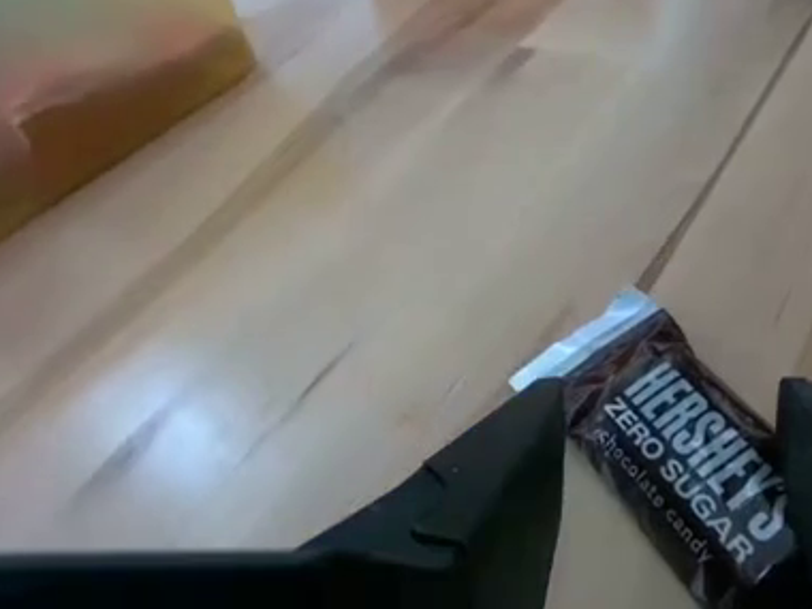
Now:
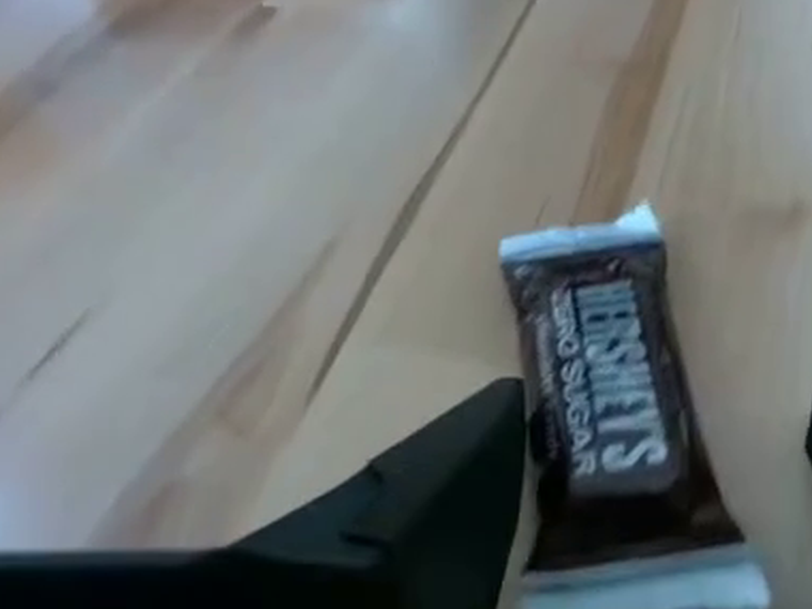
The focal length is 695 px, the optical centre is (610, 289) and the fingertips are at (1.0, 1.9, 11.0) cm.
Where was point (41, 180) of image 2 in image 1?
[321, 211]
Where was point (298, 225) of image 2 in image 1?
[530, 289]
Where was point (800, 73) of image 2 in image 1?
out of view
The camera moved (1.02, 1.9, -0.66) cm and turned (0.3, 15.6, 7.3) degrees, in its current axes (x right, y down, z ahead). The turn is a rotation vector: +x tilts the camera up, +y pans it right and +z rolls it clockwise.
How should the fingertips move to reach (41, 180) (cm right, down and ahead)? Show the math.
Same point in image 1: (321, 211)
Lens distortion: small
With the camera's turn undone = (321, 211) rotated by (-0.3, -15.6, -7.3) degrees = (55, 259)
Disparity in y = 259 − 180 = 79 px
Pixels from centre = 259 − 289 = -30 px
Depth = (focal length × move down − pixels from centre × move ahead) ÷ disparity = (695 × 1.9 − (-30) × (-0.66)) ÷ 79 = (1320.5 − 19.8) ÷ 79 = 1300.7 ÷ 79 = 16.5 cm
Right of the camera ≈ -13.7 cm
Down from the camera ≈ -2.6 cm
From the fingertips = (right, down, depth) − fingertips = (-13.7, -2.6, 16.5) − (1.0, 1.9, 11.0) = (-14.7, -4.5, 5.5) cm
Between the fingers? no
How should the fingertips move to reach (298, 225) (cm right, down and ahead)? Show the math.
Same point in image 1: (530, 289)
Lens distortion: small
With the camera's turn undone = (530, 289) rotated by (-0.3, -15.6, -7.3) degrees = (328, 316)
Disparity in y = 316 − 225 = 91 px
Pixels from centre = 316 − 289 = 27 px
Depth = (focal length × move down − pixels from centre × move ahead) ÷ disparity = (695 × 1.9 − 27 × (-0.66)) ÷ 91 = (1320.5 − (-17.82)) ÷ 91 = 1338.32 ÷ 91 = 14.7 cm
Right of the camera = (x − centre x) × depth ÷ focal length = (298 − 610) × 14.7 ÷ 695 = -6.6 cm
Down from the camera = (y − centre y) × depth ÷ focal length = (225 − 289) × 14.7 ÷ 695 = -1.4 cm
From the fingertips = (right, down, depth) − fingertips = (-6.6, -1.4, 14.7) − (1.0, 1.9, 11.0) = (-7.6, -3.3, 3.7) cm
Between the fingers? no
